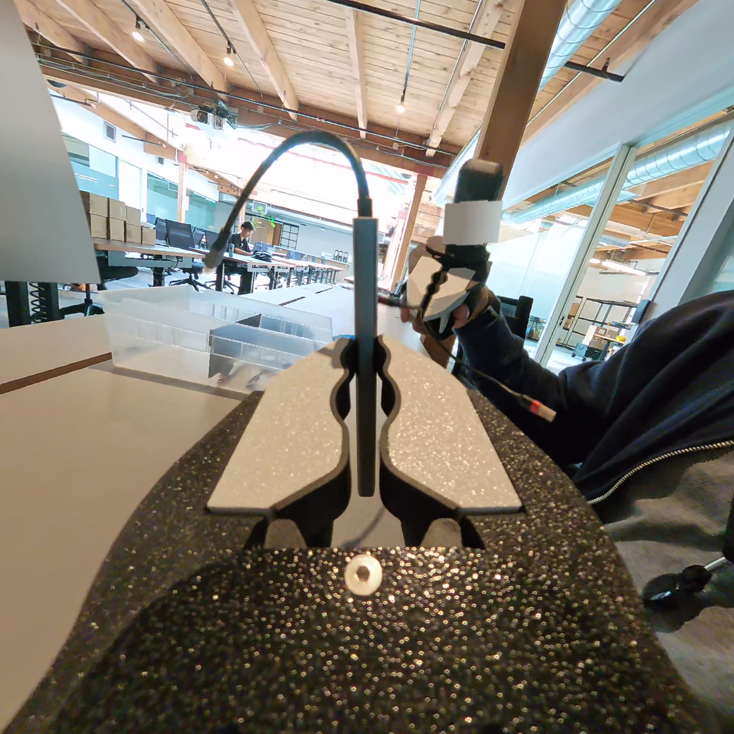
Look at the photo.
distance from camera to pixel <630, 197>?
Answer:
Approx. 3.548 metres.
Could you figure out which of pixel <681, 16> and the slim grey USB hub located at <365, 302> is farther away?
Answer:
Pixel <681, 16>.
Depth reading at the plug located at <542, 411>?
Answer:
Approx. 0.392 metres.
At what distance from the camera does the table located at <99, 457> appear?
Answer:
Approx. 0.270 metres.
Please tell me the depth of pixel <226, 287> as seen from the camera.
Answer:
Approx. 4.835 metres.
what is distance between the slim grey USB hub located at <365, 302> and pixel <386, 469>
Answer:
Approx. 0.062 metres.
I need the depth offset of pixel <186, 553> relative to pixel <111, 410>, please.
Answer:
Approx. -0.282 metres.
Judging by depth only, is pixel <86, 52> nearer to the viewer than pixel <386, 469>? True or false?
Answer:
False.
